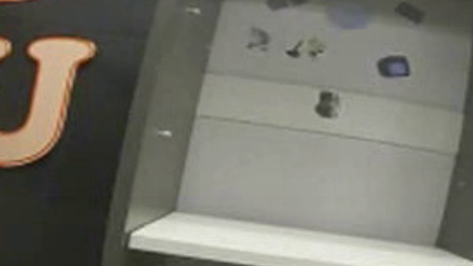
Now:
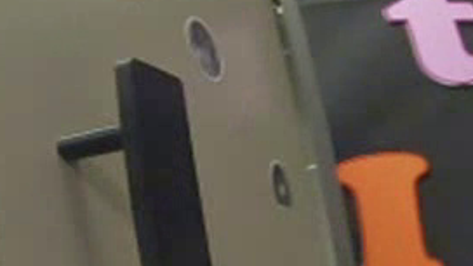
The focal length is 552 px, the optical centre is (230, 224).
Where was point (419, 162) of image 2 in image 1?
out of view
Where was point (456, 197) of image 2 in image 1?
out of view
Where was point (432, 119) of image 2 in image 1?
out of view
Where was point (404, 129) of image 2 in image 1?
out of view
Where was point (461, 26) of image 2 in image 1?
out of view
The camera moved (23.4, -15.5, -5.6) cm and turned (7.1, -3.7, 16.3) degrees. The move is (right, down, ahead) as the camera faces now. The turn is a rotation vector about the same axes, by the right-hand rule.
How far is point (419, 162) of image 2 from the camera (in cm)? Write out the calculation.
Match in image 1: out of view, so can't triangulate
Depth: about 101.9 cm
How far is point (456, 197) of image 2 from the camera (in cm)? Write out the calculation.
Match in image 1: out of view, so can't triangulate
Depth: about 100.2 cm
